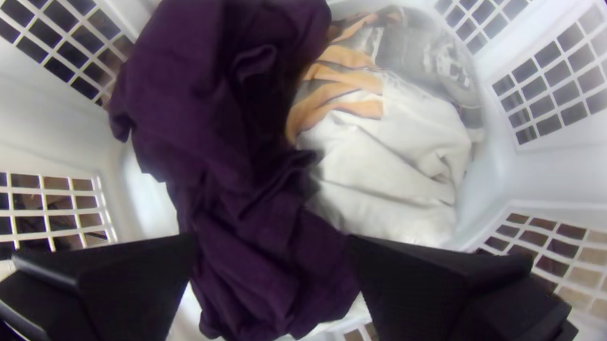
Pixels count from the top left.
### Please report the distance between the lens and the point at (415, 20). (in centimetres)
19.3 centimetres

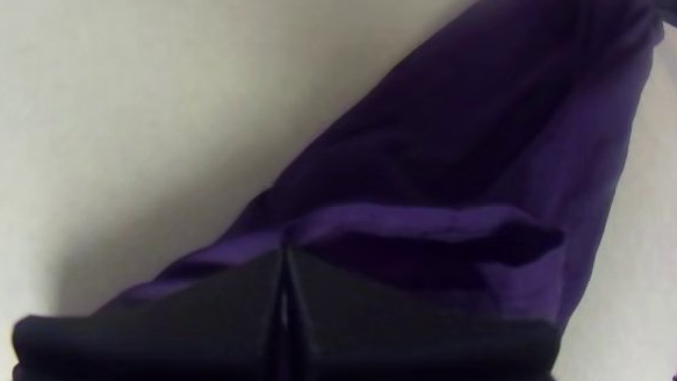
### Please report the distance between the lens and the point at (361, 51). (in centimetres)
24.5 centimetres

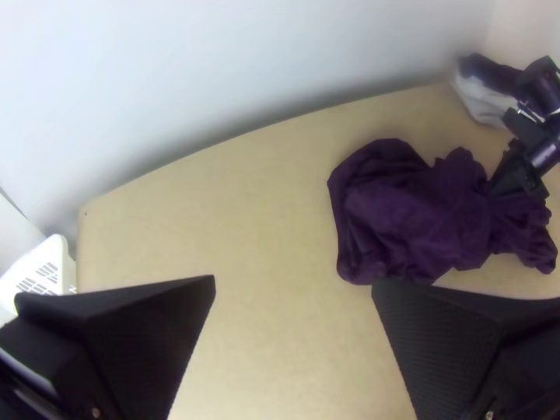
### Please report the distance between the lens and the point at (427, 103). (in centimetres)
53.2 centimetres

